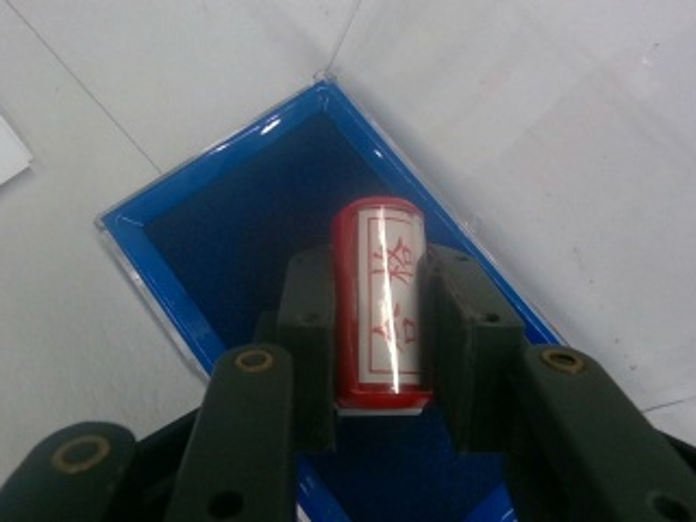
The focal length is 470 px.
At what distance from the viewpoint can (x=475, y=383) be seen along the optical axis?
0.245 feet

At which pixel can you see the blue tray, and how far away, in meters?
(203, 233), 0.134 meters

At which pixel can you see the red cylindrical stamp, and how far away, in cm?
(377,303), 9.0 cm

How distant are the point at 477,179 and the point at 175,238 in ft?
0.333

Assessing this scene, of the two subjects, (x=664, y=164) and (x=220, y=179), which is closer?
(x=220, y=179)

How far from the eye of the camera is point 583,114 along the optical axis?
0.176m

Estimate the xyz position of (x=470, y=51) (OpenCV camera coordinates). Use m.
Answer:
(0.046, -0.080, 0.180)

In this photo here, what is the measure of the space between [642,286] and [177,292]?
14.9cm

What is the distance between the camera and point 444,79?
175 millimetres

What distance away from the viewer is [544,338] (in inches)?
4.89

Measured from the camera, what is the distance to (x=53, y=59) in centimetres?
16.3

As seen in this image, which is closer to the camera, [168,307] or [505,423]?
[505,423]

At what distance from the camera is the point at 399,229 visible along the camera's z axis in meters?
0.095

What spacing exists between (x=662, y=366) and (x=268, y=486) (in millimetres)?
152

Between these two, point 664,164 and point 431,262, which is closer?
point 431,262

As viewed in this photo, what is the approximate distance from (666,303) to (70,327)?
0.625ft

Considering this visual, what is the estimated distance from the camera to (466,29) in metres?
0.183

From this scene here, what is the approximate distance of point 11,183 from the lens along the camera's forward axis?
14.9 centimetres

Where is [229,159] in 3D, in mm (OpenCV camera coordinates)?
(-36, -30, 140)
